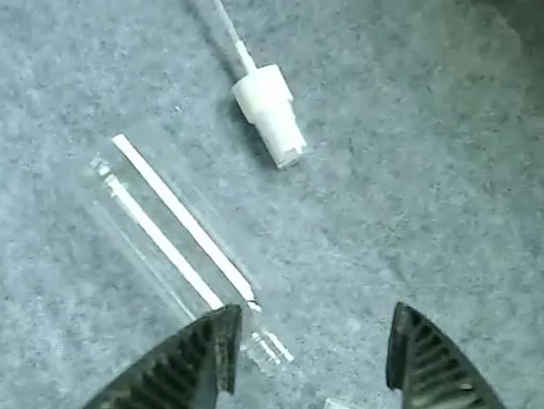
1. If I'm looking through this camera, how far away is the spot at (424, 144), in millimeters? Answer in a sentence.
Measured from the camera, the spot at (424, 144) is 255 mm away.
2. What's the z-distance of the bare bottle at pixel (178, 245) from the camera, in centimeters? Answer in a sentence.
The range from the camera to the bare bottle at pixel (178, 245) is 23.5 cm.
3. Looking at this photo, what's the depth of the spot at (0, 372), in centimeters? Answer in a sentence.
From the viewpoint of this photo, the spot at (0, 372) is 22.0 cm away.
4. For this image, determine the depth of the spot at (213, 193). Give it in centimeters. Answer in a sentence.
The distance from the camera to the spot at (213, 193) is 24.0 cm.
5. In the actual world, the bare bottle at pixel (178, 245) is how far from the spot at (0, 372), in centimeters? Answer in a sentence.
Measured in 3D, the distance from the bare bottle at pixel (178, 245) to the spot at (0, 372) is 8.7 cm.
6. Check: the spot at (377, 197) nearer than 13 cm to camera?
nope
